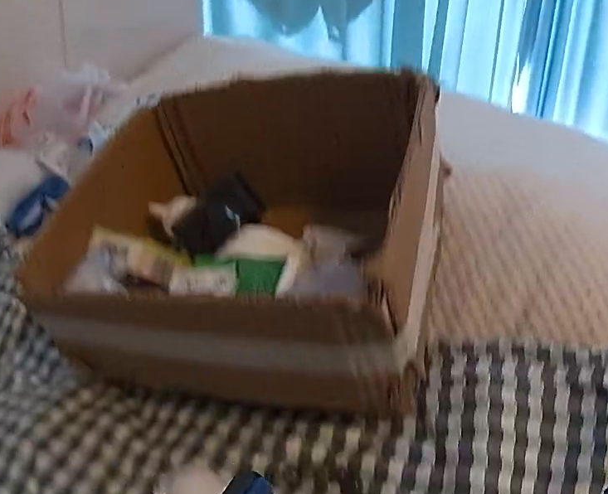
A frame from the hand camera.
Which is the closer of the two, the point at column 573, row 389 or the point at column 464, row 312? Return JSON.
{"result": "point at column 573, row 389"}
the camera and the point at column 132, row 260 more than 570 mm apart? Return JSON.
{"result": false}
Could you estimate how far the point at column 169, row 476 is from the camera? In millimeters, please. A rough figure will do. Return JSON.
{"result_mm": 310}
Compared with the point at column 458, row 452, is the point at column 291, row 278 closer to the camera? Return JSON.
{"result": false}
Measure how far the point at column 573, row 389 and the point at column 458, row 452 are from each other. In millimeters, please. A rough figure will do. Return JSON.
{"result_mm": 90}
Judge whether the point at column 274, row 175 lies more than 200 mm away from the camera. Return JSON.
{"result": true}
